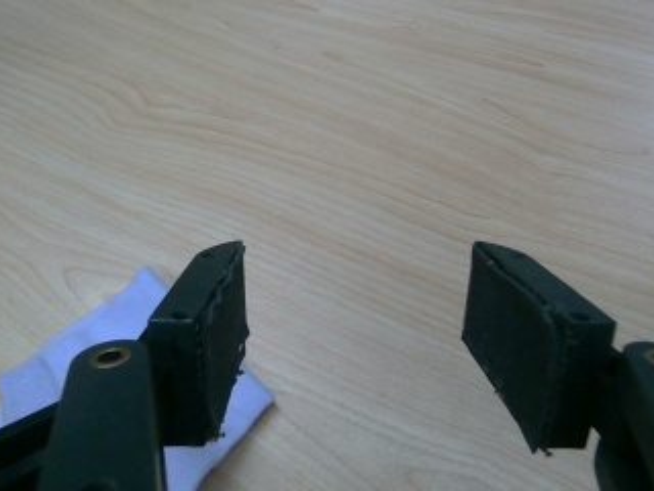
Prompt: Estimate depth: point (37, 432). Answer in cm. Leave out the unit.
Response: 6.3

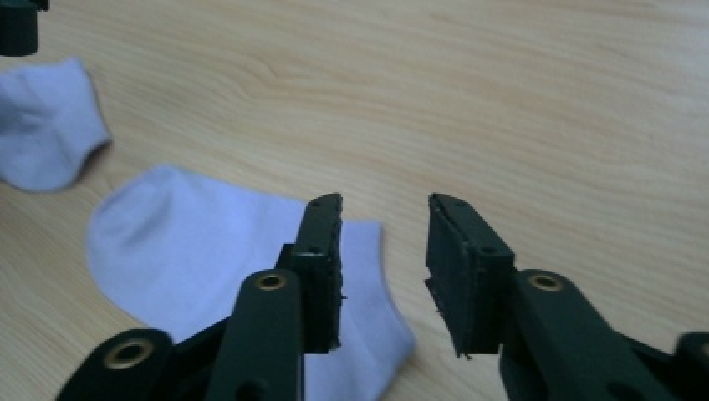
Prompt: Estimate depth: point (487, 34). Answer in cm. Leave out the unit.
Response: 25.5

